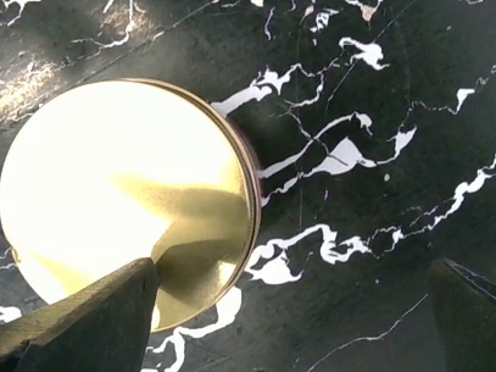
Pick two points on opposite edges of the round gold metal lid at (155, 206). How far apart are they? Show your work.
True span ≈ 8.3 cm
Edge pixels: (3, 166), (257, 233)
Apparent span = √((257 − 3)² + (233 − 166)²) = 263 px
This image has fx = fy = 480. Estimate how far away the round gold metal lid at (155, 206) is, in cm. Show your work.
Depth = focal length × true span / apparent span = 480 × 8.3 / 263 = 15.1 cm
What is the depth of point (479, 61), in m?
0.22
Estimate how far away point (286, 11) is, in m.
0.21
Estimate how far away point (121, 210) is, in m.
0.15
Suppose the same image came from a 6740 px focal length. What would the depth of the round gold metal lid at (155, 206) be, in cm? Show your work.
Depth = focal length × true span / apparent span = 6740 × 8.3 / 263 = 212.7 cm
